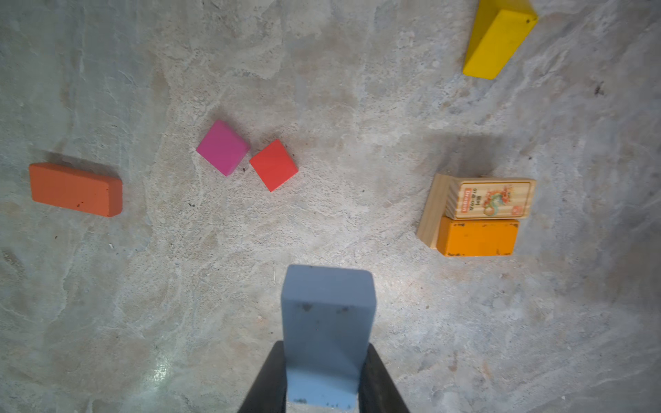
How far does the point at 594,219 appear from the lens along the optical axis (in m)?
0.235

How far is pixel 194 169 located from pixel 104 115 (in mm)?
78

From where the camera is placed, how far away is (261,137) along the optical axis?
0.200 meters

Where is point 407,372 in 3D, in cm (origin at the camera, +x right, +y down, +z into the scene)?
(10.9, 17.4, 28.3)

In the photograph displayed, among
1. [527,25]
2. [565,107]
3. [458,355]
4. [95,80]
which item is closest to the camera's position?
[527,25]

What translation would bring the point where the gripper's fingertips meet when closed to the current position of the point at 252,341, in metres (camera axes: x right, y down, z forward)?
(-0.074, 0.077, 0.166)

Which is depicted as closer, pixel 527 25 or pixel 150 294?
pixel 527 25

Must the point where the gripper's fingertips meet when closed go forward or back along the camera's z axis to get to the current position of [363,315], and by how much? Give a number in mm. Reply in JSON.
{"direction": "back", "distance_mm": 25}

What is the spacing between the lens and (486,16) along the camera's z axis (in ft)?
0.555

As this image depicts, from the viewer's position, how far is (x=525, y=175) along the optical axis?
0.219 meters

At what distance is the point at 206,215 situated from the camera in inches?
8.55

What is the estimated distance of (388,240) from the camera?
9.14 inches

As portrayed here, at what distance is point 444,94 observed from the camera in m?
0.196

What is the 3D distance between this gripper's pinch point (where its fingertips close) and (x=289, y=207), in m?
0.141

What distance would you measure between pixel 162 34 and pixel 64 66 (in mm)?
80

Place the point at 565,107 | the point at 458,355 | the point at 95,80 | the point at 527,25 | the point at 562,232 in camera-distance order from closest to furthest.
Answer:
the point at 527,25 → the point at 95,80 → the point at 565,107 → the point at 562,232 → the point at 458,355

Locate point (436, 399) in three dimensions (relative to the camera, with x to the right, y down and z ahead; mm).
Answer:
(152, 217, 298)

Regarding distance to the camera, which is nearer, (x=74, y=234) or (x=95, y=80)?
(x=95, y=80)

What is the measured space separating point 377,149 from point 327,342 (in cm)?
17.0

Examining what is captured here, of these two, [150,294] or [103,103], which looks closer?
[103,103]

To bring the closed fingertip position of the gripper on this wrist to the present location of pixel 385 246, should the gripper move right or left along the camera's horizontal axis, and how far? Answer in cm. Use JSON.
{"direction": "right", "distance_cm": 6.8}

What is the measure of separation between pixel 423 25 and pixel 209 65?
0.562 feet

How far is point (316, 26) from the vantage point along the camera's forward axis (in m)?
0.179

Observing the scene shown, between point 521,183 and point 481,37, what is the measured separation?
106 millimetres

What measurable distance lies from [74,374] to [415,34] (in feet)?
1.558

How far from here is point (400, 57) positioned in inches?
7.36

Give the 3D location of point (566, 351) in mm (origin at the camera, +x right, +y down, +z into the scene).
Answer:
(306, 151, 284)
